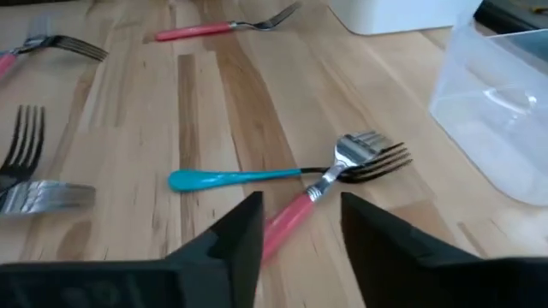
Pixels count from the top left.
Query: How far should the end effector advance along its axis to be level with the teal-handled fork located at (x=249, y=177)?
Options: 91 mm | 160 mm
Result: 91 mm
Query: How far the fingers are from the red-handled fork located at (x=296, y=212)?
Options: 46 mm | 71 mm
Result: 71 mm
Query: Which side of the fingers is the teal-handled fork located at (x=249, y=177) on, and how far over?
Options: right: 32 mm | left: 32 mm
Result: left: 32 mm
